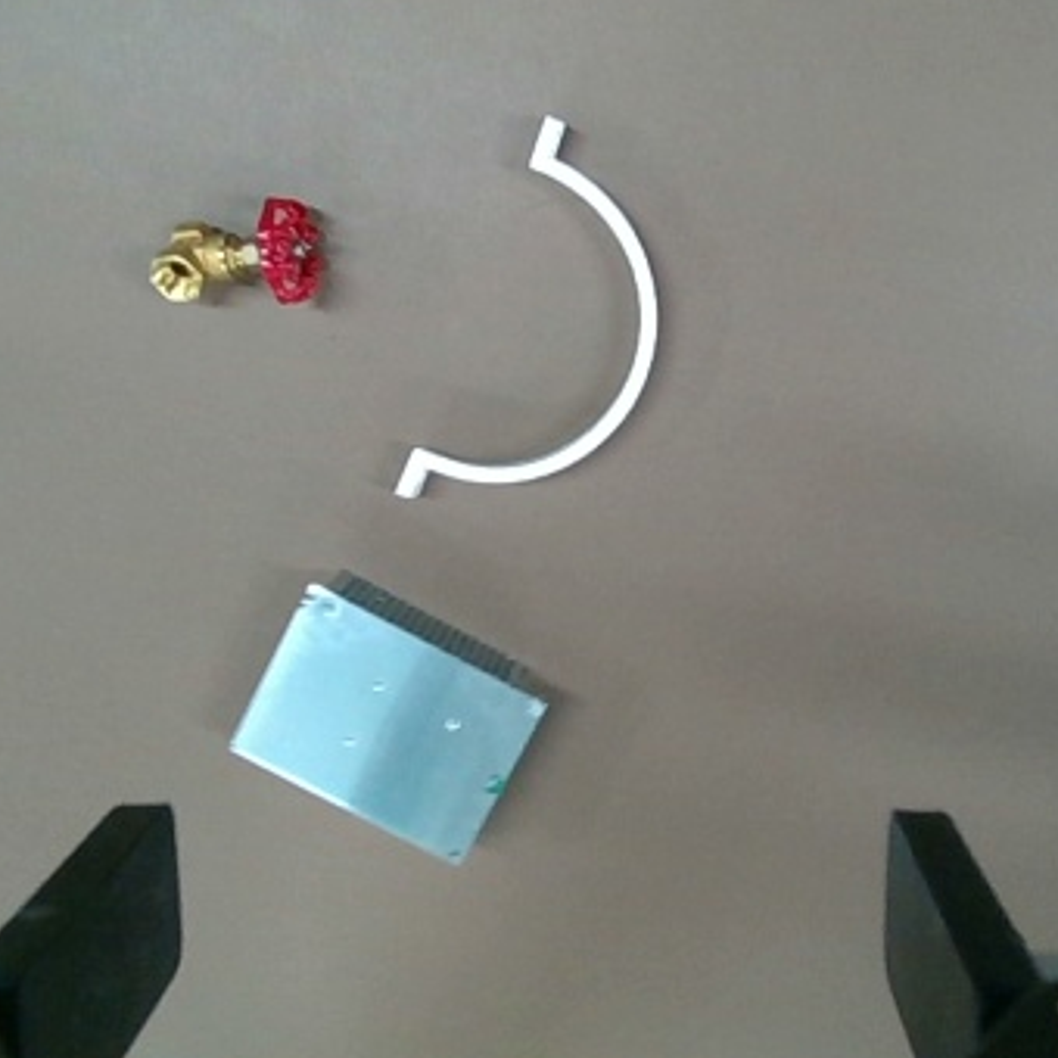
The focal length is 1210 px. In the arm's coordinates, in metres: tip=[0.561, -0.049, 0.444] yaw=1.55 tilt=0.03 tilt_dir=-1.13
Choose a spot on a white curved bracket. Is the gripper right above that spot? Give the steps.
White curved bracket: at (427, 462)
Where the gripper would land: (612, 454)
Error right in the image ≈ -0.091 m
Error up in the image ≈ -0.001 m
Image right, in the arm's axes = (cos(yaw), sin(yaw)) = (cos(1.55), sin(1.55)) = (0.021, 1.000)
Image up, in the arm's axes = (-sin(yaw), cos(yaw)) = (-1.000, 0.021)
Move = error right × image right + error up × image up = -0.091 × (0.021, 1.000) + (-0.001) × (-1.000, 0.021) = (-0.001, -0.091) m
New position = tip + move = (0.561, -0.049) + (-0.001, -0.091) = (0.560, -0.140) m
Distance to move = √((-0.001)² + (-0.091)²) = 0.091 m
Lined up (within 0.02 m)? 0.091 ≥ 0.02, so no
